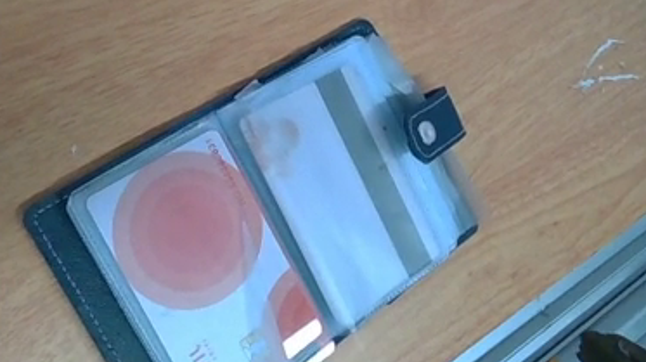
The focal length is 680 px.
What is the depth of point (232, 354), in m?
0.23
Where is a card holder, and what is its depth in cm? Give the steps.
Location: (226, 248)
Endpoints: (97, 345), (461, 128)
Size in the image = sqrt((461 - 97)^2 + (345 - 128)^2) = 424 px
Actual size: about 16.1 cm
Depth = focal length * actual size / size in the image = 680 * 16.1 / 424 = 25.8 cm
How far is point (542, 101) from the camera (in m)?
0.32
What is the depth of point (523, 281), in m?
0.30
